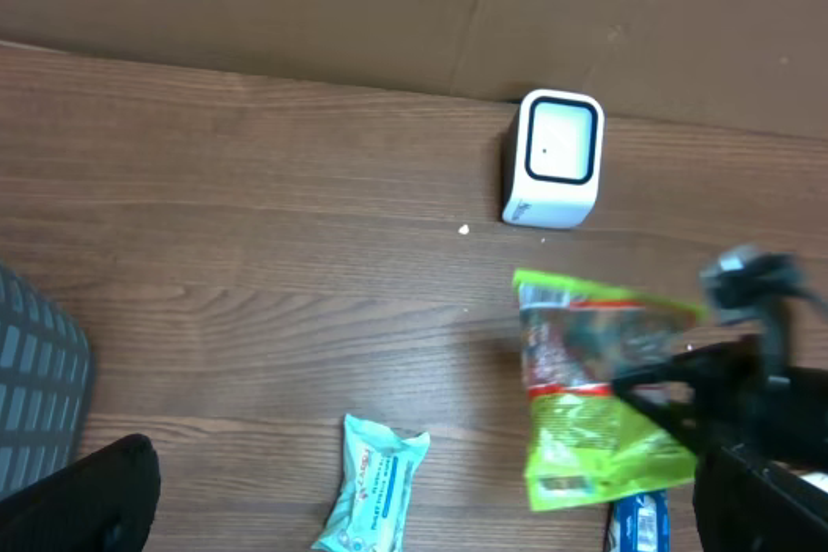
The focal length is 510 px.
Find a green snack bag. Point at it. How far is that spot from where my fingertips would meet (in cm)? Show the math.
Where the fingertips would meet: at (415, 465), depth: about 9.5 cm
Green snack bag: at (602, 329), depth: about 37.3 cm
Ahead = object depth - fingertip depth = 37.3 - 9.5 = 27.8 cm
Right of the fingertips: about 13.3 cm
Down from the fingertips: about -0.1 cm
Distance = sqrt(ahead^2 + right^2 + down^2) = sqrt(27.8^2 + 13.3^2 + (-0.1)^2) = 30.8 cm
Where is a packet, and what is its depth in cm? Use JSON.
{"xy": [361, 540], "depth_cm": 41.9}
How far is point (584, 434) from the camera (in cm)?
36.4
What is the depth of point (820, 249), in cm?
61.3
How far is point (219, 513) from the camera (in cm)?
44.3
